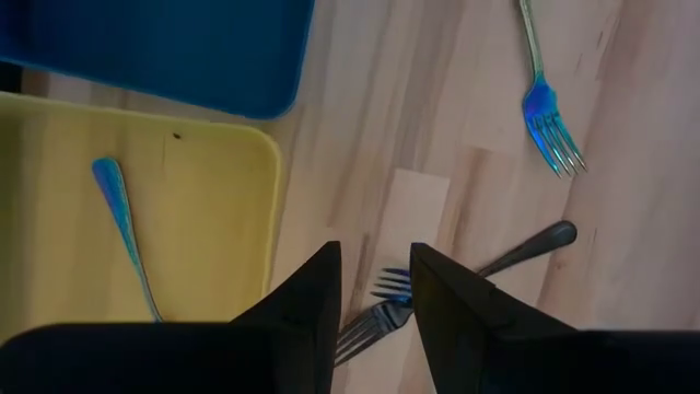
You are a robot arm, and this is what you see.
In the plane at right angles to the fingers, the tool must move to align with the fork located at (552, 138) by 134 mm right and 11 mm up.
Along where the gripper points, the separation between its tips and the fork located at (552, 138) is 159 mm.
The along-axis distance from the fingertips to the iridescent blue-teal utensil located at (105, 165) works out to 129 mm.
To reach the iridescent blue-teal utensil located at (105, 165), the hand has to go left.
